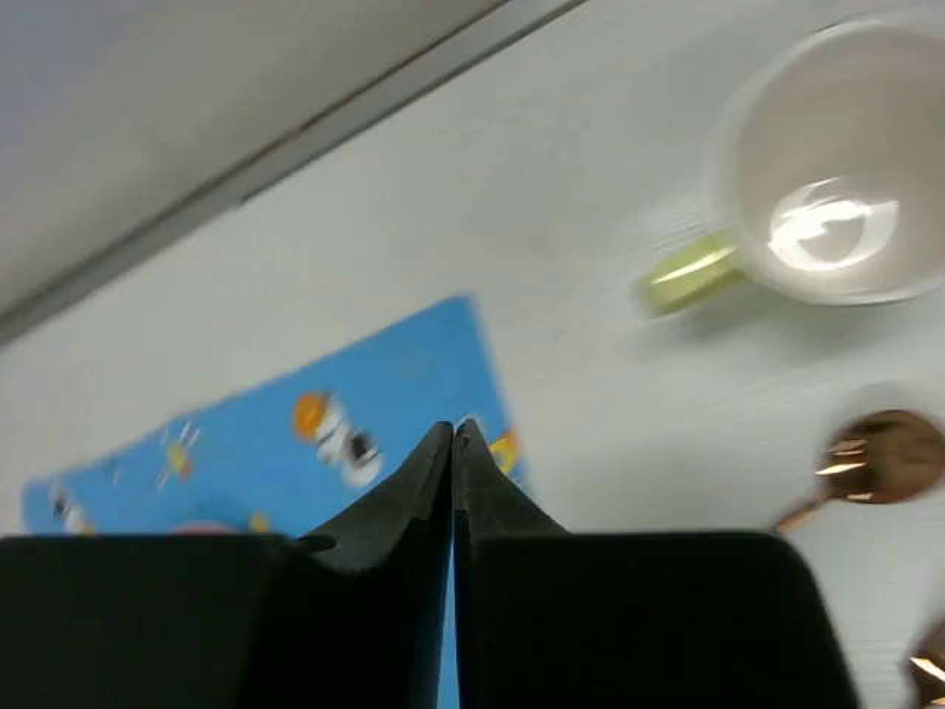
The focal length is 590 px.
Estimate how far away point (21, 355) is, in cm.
57.6
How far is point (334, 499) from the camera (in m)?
0.402
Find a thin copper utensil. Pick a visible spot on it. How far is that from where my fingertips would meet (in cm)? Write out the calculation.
Where the fingertips would meet: at (454, 434), depth ≈ 14.9 cm
Thin copper utensil: at (883, 458), depth ≈ 26.3 cm
Forward = object depth - fingertip depth = 26.3 - 14.9 = 11.4 cm
Right of the fingertips ≈ 19.1 cm
Down from the fingertips ≈ 2.6 cm
Distance = sqrt(forward^2 + right^2 + down^2) = sqrt(11.4^2 + 19.1^2 + 2.6^2) = 22.4 cm
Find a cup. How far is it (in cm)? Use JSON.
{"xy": [867, 92], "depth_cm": 17.5}
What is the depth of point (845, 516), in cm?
27.0
